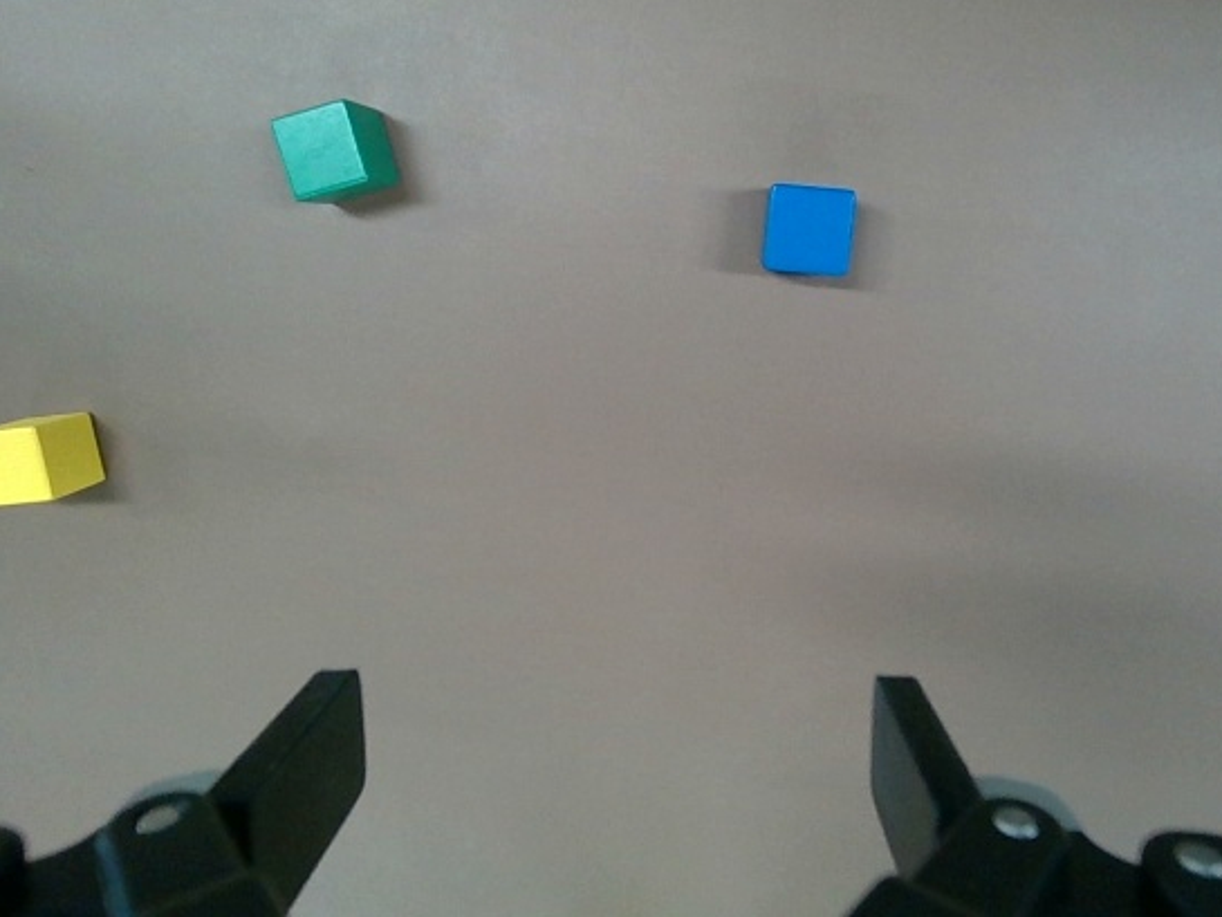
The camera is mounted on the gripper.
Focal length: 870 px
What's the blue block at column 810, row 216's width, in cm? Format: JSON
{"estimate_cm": 4.9}
